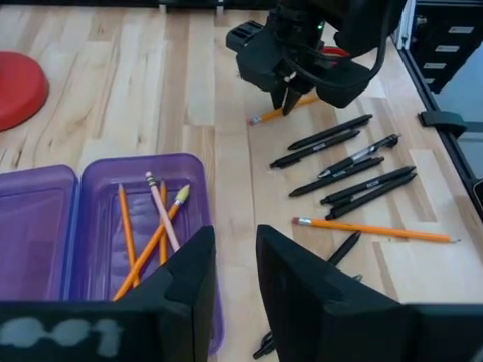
**Question:** If we want the orange pencil at 183,192 and the black pen at 289,160 less likely to touch, which way should the black pen at 289,160 be nudged sideways in the picture, left or right?
1: left 2: right
**Answer:** 2: right

**Question:** For someone facing the camera, would it be right to tell them the orange pencil at 183,192 is on their right compared to the black pen at 289,160?
1: no 2: yes
**Answer:** 2: yes

